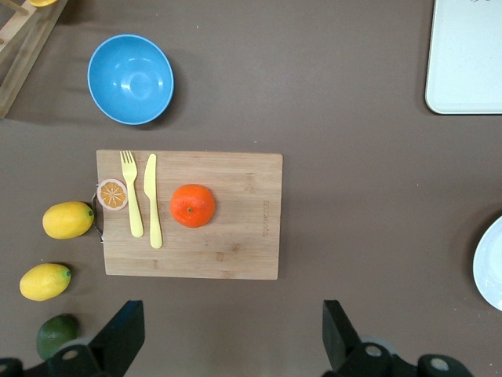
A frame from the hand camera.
Query: Find the true width of the blue bowl.
Result: About 132 mm
Query: Does the cutting board located at (236,247) stretch wider than 240 mm?
Result: Yes
Query: what's the real distance the orange located at (192,200) to the blue bowl located at (129,72)
Result: About 242 mm
Query: How far should the jaws open to grab the orange located at (192,200)?
Result: About 74 mm
Query: What's the depth of the orange located at (192,200) in this frame?
Result: About 498 mm
